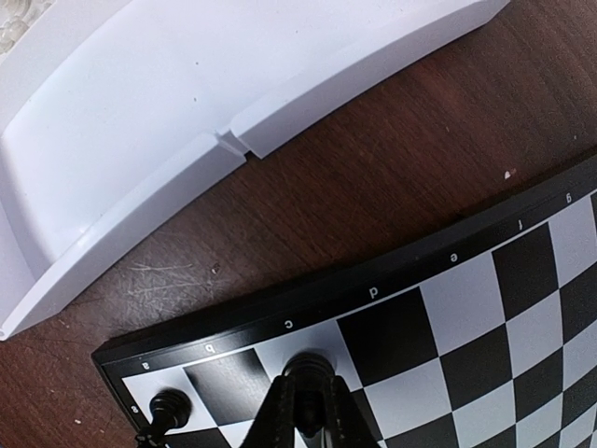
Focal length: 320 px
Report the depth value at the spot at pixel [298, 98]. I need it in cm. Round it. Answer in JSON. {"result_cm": 8}
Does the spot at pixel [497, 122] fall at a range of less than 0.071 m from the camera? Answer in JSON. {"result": false}
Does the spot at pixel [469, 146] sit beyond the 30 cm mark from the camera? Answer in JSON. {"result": false}
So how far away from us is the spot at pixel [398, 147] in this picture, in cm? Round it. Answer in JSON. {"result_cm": 12}
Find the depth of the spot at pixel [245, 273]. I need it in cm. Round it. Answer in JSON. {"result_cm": 12}
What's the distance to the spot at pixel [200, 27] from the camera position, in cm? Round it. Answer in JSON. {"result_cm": 11}
